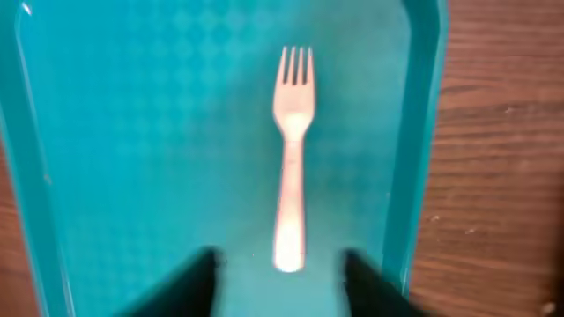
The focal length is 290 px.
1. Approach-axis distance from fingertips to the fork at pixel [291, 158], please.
About 9.5 cm
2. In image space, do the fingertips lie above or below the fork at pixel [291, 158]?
Below
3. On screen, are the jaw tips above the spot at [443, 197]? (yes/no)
No
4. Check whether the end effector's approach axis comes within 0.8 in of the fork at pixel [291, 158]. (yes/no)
Yes
